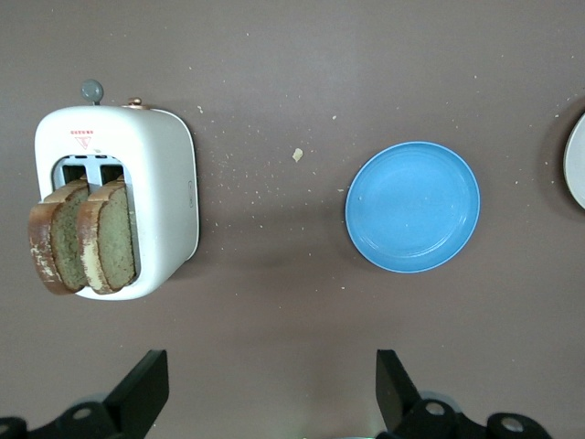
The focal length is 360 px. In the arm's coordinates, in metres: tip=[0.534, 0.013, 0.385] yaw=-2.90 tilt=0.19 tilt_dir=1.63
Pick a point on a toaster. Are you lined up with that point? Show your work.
Toaster: pixel (134, 142)
Going straight down, the gripper lands at: (297, 193)
Offset right in the picture ≈ -0.167 m
Offset up in the picture ≈ 0.088 m
Picture right, in the arm's axes = (cos(yaw), sin(yaw)) = (cos(-2.90), sin(-2.90)) = (-0.971, -0.239)
Picture up, in the arm's axes = (-sin(yaw), cos(yaw)) = (0.239, -0.971)
Move = offset right × picture right + offset up × picture up = -0.167 × (-0.971, -0.239) + 0.088 × (0.239, -0.971) = (0.183, -0.046) m
Goal = tip + move = (0.534, 0.013) + (0.183, -0.046) = (0.717, -0.033) m
Length of the move = √(0.183² + (-0.046)²) = 0.189 m
Lined up (within 0.02 m)? 0.189 ≥ 0.02, so no
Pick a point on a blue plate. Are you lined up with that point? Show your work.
Blue plate: pixel (413, 198)
Going straight down, the gripper lands at: (297, 193)
Offset right in the picture ≈ 0.177 m
Offset up in the picture ≈ -0.010 m
Picture right, in the arm's axes = (cos(yaw), sin(yaw)) = (cos(-2.90), sin(-2.90)) = (-0.971, -0.239)
Picture up, in the arm's axes = (-sin(yaw), cos(yaw)) = (0.239, -0.971)
Move = offset right × picture right + offset up × picture up = 0.177 × (-0.971, -0.239) + (-0.010) × (0.239, -0.971) = (-0.174, -0.033) m
Goal = tip + move = (0.534, 0.013) + (-0.174, -0.033) = (0.360, -0.020) m
Length of the move = √((-0.174)² + (-0.033)²) = 0.177 m
Lined up (within 0.02 m)? 0.177 ≥ 0.02, so no
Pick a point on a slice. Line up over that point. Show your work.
Slice: pixel (53, 217)
Going straight down, the gripper lands at: (297, 193)
Offset right in the picture ≈ -0.223 m
Offset up in the picture ≈ 0.024 m (as if seen from straight overhead; perspective puts the point's pixel below the landing spot)
Picture right, in the arm's axes = (cos(yaw), sin(yaw)) = (cos(-2.90), sin(-2.90)) = (-0.971, -0.239)
Picture up, in the arm's axes = (-sin(yaw), cos(yaw)) = (0.239, -0.971)
Move = offset right × picture right + offset up × picture up = -0.223 × (-0.971, -0.239) + 0.024 × (0.239, -0.971) = (0.222, 0.030) m
Goal = tip + move = (0.534, 0.013) + (0.222, 0.030) = (0.756, 0.043) m
Length of the move = √(0.222² + 0.030²) = 0.224 m
Lined up before the move (within 0.02 m)? 0.224 ≥ 0.02, so no
